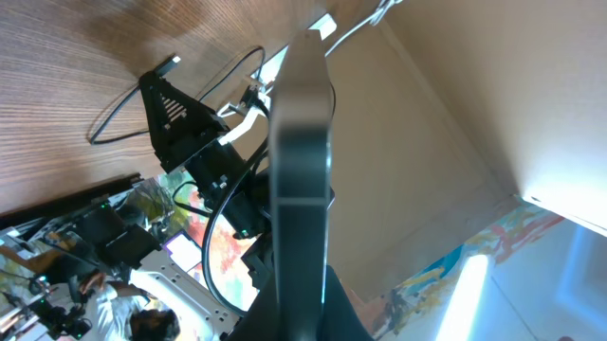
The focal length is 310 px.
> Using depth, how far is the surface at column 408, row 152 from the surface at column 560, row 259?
Around 100.2in, point to point.
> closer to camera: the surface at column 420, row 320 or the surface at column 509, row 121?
The surface at column 509, row 121, it seems.
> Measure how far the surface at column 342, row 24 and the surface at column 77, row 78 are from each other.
Looks like 24.0in.
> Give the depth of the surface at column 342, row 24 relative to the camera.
About 28.4in.
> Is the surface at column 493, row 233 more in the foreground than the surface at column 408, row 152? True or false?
false
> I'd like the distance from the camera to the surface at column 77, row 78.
I'd say 9.9in.
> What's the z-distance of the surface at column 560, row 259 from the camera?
Estimated at 101.3in.
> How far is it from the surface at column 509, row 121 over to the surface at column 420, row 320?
approx 103.1in
